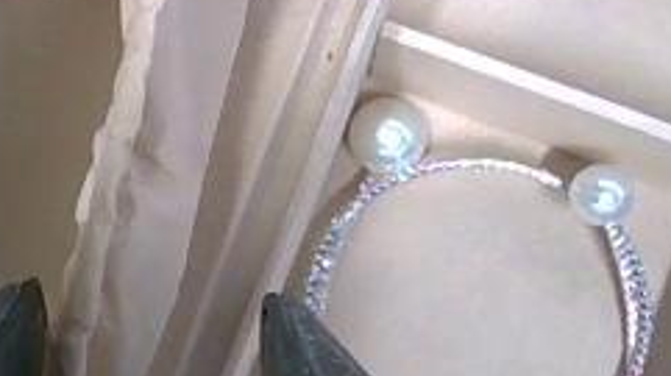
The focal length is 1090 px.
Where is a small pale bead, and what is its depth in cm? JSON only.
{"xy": [385, 137], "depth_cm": 21.5}
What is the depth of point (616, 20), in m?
0.228
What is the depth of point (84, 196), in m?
0.143
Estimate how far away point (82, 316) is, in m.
0.139
